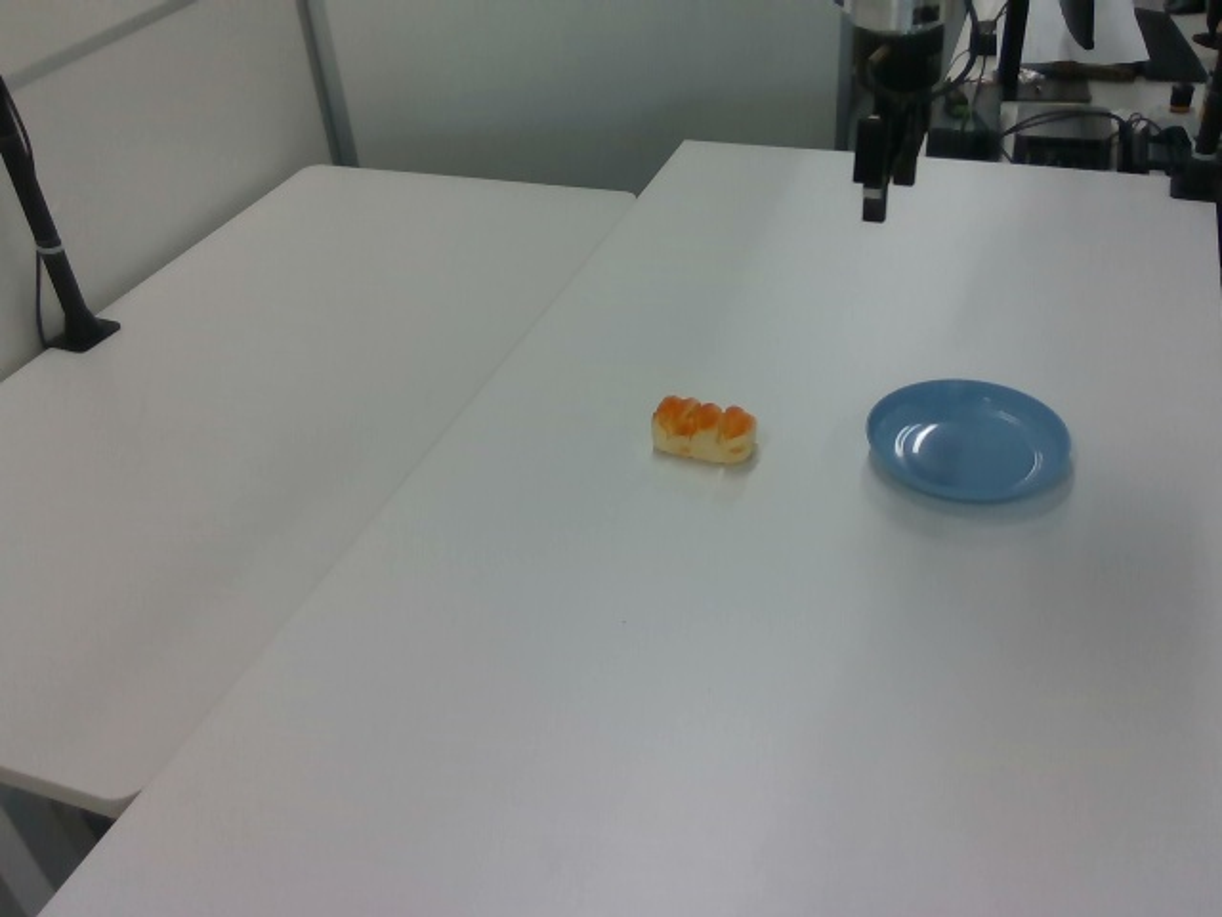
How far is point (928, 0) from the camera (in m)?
0.977
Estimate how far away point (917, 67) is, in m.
1.014
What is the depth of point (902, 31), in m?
1.001
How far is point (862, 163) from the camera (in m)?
1.043
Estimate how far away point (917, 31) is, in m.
1.005
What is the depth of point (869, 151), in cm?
103.0
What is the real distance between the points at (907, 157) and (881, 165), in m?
0.122
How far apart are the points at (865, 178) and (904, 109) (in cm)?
7.7
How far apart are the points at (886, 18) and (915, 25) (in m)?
0.025
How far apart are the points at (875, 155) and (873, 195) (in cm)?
4.8
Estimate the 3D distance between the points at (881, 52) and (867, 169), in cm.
10.1
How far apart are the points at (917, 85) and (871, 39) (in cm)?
5.7
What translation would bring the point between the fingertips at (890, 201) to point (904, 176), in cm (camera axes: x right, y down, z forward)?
1.9, -3.0, 2.6
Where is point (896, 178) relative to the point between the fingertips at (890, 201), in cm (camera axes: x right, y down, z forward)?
1.3, -3.0, 3.1
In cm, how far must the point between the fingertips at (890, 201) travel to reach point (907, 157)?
5.2
